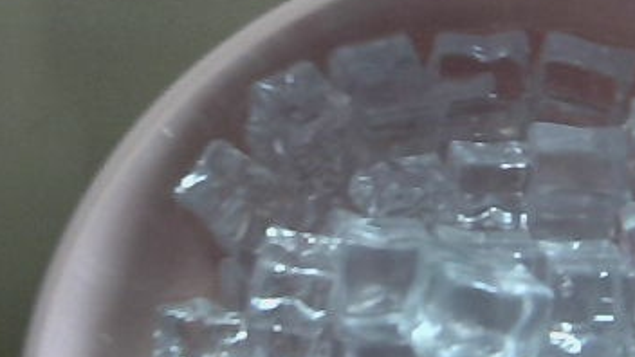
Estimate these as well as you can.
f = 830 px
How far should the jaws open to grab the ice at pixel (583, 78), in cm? 2.3 centimetres
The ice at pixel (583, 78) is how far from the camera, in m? 0.208 metres
